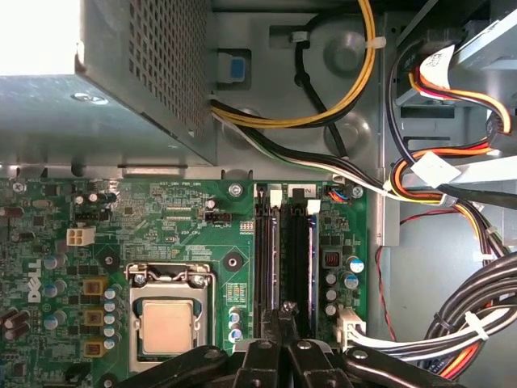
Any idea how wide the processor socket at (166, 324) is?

30mm

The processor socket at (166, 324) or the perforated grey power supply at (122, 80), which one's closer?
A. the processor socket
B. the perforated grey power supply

B. the perforated grey power supply

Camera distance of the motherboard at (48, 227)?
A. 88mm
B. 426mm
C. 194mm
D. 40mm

C. 194mm

